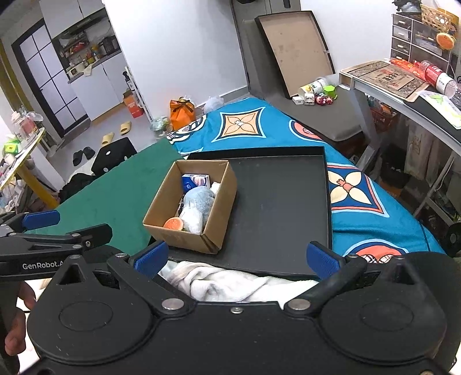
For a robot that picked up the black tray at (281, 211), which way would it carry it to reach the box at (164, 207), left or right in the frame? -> Left
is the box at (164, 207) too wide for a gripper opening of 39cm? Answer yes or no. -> No
